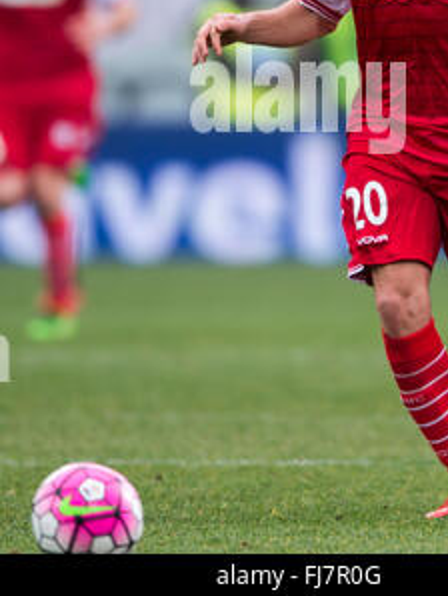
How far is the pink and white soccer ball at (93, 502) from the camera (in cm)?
925.8
